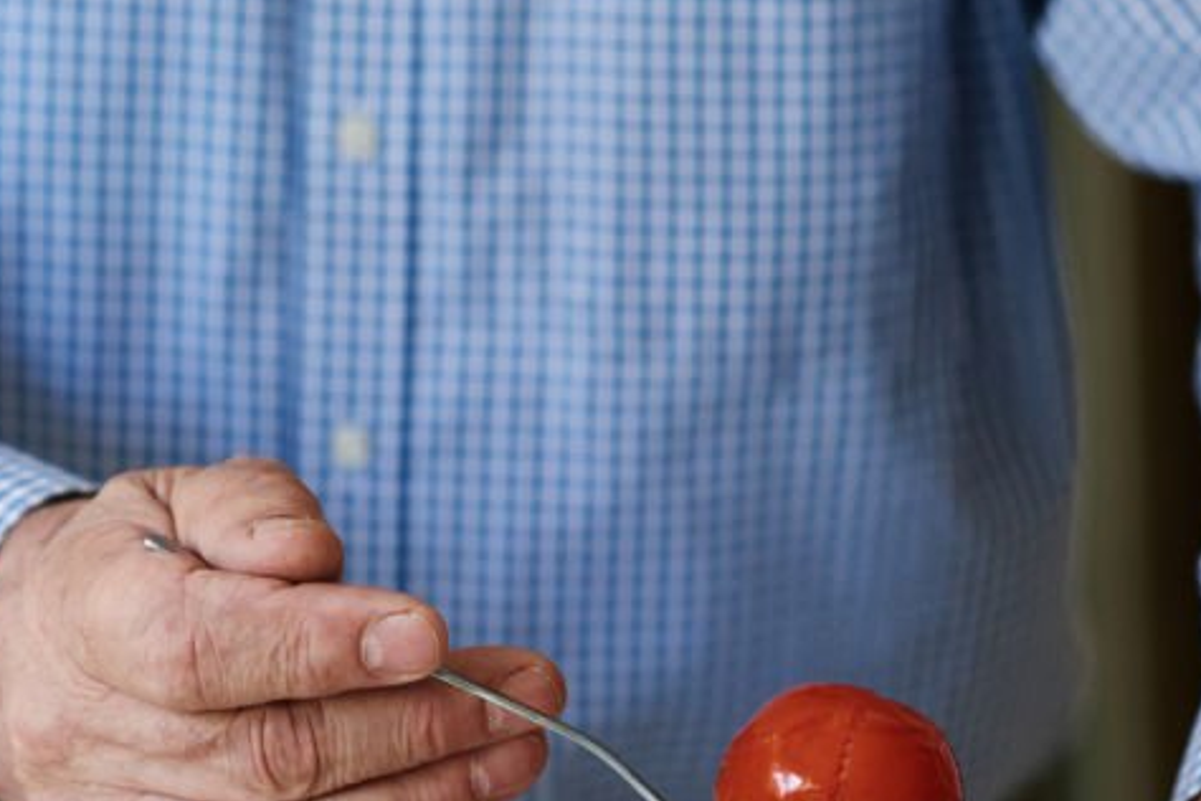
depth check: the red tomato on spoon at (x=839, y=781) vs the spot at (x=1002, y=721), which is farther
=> The spot at (x=1002, y=721)
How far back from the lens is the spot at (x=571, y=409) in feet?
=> ~4.8 feet
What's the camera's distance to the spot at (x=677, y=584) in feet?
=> ~4.9 feet
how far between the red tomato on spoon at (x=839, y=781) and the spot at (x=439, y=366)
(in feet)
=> ~1.6 feet
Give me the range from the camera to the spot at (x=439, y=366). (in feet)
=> ~4.8 feet
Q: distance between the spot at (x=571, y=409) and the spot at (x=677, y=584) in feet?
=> ~0.2 feet
